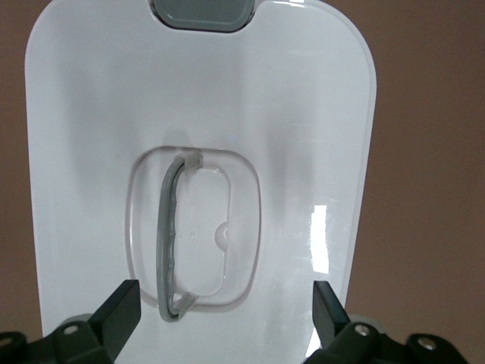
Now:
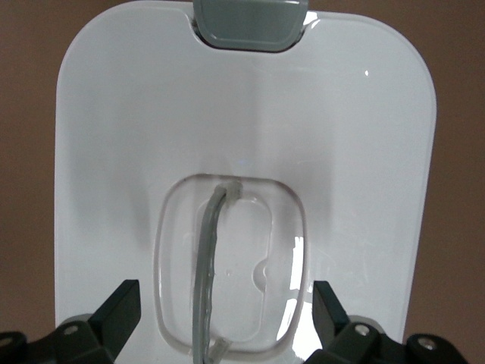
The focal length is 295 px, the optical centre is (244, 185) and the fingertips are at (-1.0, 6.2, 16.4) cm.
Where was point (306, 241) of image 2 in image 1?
[261, 207]
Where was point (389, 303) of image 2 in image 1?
[334, 259]
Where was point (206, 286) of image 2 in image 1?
[168, 244]
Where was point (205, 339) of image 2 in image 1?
[169, 291]
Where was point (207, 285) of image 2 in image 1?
[168, 244]
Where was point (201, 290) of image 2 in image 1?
[163, 250]
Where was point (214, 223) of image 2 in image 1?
[172, 188]
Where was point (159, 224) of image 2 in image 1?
[128, 191]
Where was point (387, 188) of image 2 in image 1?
[331, 159]
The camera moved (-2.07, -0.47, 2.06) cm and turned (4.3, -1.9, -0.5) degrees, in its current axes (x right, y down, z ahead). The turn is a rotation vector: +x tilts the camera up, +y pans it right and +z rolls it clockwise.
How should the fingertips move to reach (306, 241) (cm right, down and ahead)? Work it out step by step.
In image 1: (261, 207)
Lens distortion: small
With the camera's turn undone = (261, 207) rotated by (-4.3, 1.9, 0.5) degrees = (271, 230)
Shift in x = 271 - 306 = -35 px
Pixels from centre = 271 - 244 = 27 px
Depth = (focal length * move right - pixels from centre * move ahead) / shift = (295 * (-2.07) - 27 * 2.06) / (-35) = (-610.65 - 55.62) / (-35) = -666.27 / (-35) = 19.0 cm
Right of the camera = (x - centre x) * depth / focal length = (306 - 244) * 19.0 / 295 = 4.0 cm
Down from the camera = (y - centre y) * depth / focal length = (241 - 185) * 19.0 / 295 = 3.6 cm
Offset = (right, down, depth) - fingertips = (4.0, 3.6, 19.0) - (-1.0, 6.2, 16.4) = (5.0, -2.6, 2.6) cm
Between the fingers? no
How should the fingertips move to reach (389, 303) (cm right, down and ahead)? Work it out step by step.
In image 1: (334, 259)
Lens distortion: small
With the camera's turn undone = (334, 259) rotated by (-4.3, 1.9, 0.5) degrees = (346, 285)
Shift in x = 346 - 389 = -43 px
Pixels from centre = 346 - 244 = 102 px
Depth = (focal length * move right - pixels from centre * move ahead) / shift = (295 * (-2.07) - 102 * 2.06) / (-43) = (-610.65 - 210.12) / (-43) = -820.77 / (-43) = 19.1 cm
Right of the camera ≈ 9.5 cm
Down from the camera ≈ 7.8 cm
Offset = (right, down, depth) - fingertips = (9.5, 7.8, 19.1) - (-1.0, 6.2, 16.4) = (10.5, 1.6, 2.7) cm
Between the fingers? no
